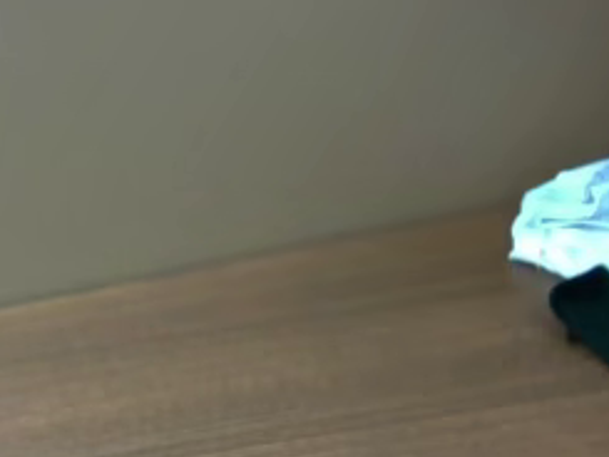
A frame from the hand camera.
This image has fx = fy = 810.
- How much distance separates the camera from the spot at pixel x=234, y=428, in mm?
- 425 mm.
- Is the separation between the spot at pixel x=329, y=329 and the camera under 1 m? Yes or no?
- Yes.
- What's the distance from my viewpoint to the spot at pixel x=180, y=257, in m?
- 0.620 m.
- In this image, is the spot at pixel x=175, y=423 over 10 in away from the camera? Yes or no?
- Yes.
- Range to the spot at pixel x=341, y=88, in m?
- 0.594 m.
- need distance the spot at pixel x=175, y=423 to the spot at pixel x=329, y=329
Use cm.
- 12.4 cm.
